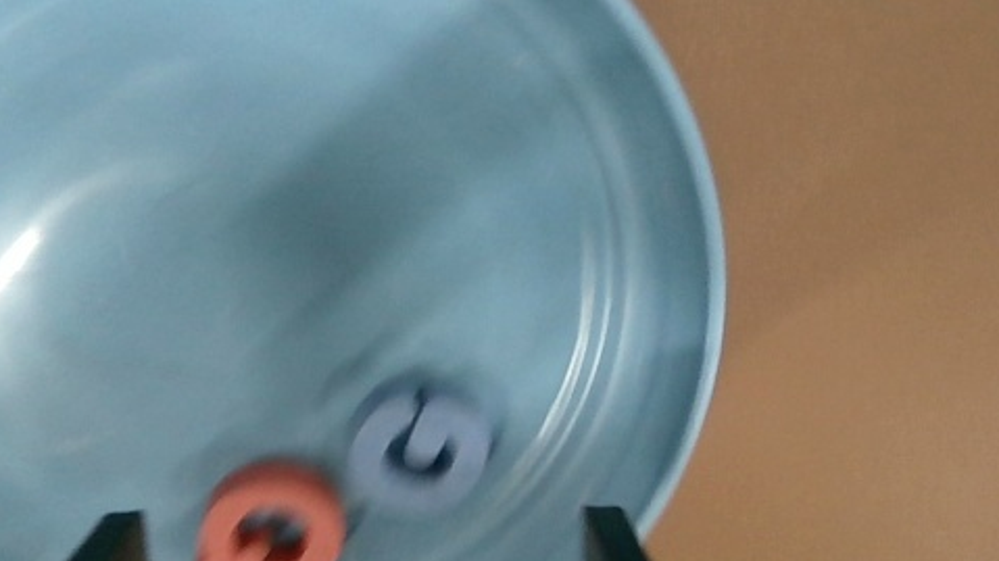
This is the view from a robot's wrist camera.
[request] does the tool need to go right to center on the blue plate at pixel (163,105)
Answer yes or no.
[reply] No
